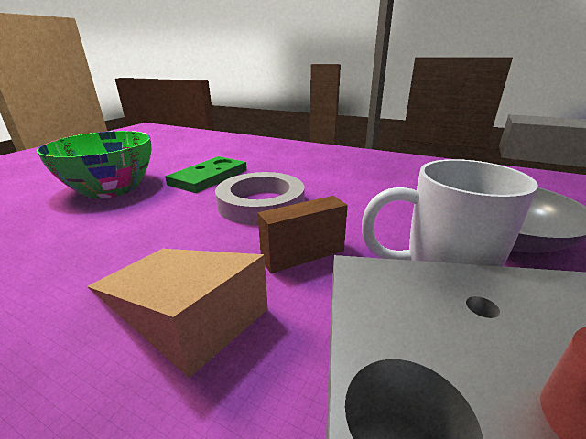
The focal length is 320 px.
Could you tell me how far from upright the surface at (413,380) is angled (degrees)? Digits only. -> 0
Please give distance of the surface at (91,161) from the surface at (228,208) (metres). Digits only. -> 0.181
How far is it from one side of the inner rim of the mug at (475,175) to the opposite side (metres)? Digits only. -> 0.069
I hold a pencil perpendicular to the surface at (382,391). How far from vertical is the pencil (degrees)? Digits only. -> 90
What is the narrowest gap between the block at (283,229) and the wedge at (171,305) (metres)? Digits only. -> 0.035
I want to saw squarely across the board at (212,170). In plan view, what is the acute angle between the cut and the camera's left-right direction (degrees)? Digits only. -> 32
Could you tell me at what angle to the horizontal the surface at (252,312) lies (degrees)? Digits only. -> 90
